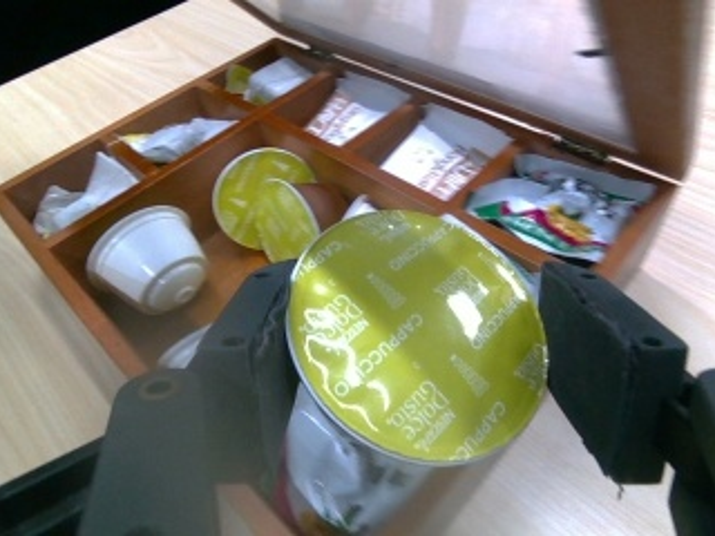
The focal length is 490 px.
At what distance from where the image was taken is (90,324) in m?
0.18

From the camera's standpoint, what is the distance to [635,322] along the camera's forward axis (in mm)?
73

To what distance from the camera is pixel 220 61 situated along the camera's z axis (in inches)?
16.66

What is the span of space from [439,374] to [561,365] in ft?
0.08

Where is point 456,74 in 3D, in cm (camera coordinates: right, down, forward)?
(4.6, -8.8, 21.9)

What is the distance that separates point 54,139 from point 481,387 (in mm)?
400

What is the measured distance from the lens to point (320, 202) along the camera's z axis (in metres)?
0.22

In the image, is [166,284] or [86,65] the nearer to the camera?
[166,284]

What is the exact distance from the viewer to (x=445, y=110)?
24.1cm

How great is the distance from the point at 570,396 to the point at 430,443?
0.03 metres

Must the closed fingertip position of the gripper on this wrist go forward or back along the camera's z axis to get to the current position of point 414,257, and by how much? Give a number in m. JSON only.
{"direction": "back", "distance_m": 0.018}

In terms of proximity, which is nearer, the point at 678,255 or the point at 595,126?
the point at 595,126

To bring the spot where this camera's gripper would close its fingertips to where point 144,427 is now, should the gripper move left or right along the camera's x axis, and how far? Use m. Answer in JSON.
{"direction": "left", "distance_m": 0.039}

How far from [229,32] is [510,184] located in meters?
0.36

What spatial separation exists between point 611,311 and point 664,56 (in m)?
0.08

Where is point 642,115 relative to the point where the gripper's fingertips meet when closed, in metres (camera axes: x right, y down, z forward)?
(0.080, -0.057, 0.043)

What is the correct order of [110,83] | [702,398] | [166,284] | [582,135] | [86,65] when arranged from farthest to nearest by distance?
[86,65]
[110,83]
[166,284]
[582,135]
[702,398]

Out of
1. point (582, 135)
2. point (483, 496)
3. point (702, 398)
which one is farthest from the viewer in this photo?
point (582, 135)

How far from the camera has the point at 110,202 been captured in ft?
0.76

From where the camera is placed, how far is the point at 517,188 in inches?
7.98

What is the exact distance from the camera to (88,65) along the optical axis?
449 millimetres

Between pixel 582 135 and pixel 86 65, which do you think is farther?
pixel 86 65

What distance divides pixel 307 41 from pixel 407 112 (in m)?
0.10

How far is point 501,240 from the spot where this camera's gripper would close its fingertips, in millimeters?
81

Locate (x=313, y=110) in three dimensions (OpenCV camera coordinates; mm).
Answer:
(-25, -91, 282)

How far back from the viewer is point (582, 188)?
0.20m

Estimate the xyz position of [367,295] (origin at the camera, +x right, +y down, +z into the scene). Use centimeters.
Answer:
(0.2, 0.5, 8.9)
